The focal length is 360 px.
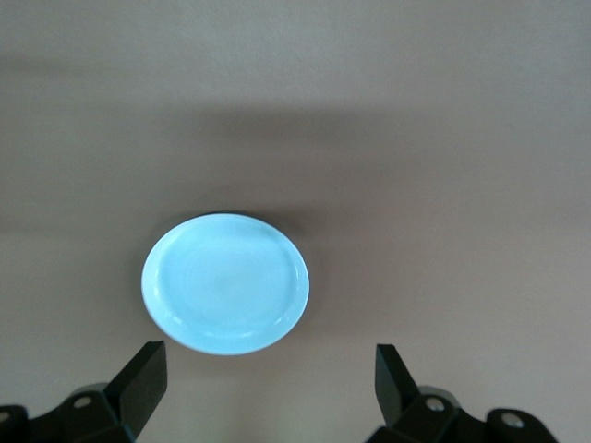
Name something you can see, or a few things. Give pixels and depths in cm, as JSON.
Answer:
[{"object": "plate", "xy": [226, 284], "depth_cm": 41.8}]

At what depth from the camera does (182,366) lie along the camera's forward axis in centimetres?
45.9

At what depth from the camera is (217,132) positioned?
1.163 feet

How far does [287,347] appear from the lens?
46.2 cm

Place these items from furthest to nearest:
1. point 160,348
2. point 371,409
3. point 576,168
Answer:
1. point 371,409
2. point 576,168
3. point 160,348

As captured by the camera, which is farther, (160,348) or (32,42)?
(32,42)

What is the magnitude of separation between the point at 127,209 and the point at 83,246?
0.069 m

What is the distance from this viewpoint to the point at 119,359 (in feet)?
1.464

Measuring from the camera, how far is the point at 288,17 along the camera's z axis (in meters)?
0.322

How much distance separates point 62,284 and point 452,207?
452mm

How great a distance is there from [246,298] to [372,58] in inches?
11.61

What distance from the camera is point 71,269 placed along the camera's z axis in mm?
395

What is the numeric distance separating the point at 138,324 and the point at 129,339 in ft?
0.085

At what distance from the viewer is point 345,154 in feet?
1.227

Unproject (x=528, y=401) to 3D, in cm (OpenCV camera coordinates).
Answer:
(34.9, 27.0, 53.5)

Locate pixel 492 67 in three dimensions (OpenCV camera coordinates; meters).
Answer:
(0.195, -0.155, 0.354)

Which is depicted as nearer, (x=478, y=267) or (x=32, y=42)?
(x=32, y=42)

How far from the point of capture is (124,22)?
0.313 metres
